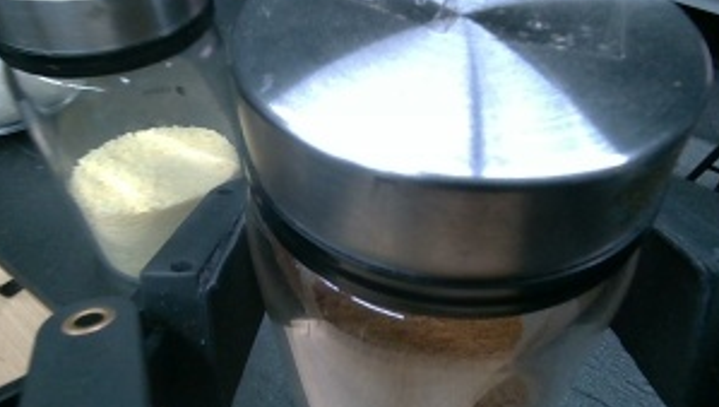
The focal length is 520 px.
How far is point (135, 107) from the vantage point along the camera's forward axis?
14.4 centimetres

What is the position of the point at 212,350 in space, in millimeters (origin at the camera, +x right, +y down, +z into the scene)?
(-20, 20, 73)

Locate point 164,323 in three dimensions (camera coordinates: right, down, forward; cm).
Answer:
(-2.6, 1.6, 7.2)

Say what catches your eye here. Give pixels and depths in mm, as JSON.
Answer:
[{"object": "held jar", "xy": [128, 174], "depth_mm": 153}]

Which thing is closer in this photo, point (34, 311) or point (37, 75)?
point (37, 75)

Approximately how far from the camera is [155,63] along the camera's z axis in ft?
0.457

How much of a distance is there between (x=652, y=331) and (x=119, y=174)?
0.457ft

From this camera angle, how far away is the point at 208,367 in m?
0.073

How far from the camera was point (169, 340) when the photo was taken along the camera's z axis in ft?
0.238

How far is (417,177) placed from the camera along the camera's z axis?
0.154 ft

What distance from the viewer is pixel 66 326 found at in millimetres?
65

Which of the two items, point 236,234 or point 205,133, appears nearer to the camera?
point 236,234

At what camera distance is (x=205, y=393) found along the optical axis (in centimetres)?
7.5

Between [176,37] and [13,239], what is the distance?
0.121 m

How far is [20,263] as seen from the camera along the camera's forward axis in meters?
0.198

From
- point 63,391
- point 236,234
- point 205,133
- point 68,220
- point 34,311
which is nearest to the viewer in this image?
point 63,391

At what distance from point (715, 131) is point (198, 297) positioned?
1886 millimetres

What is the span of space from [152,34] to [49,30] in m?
0.023
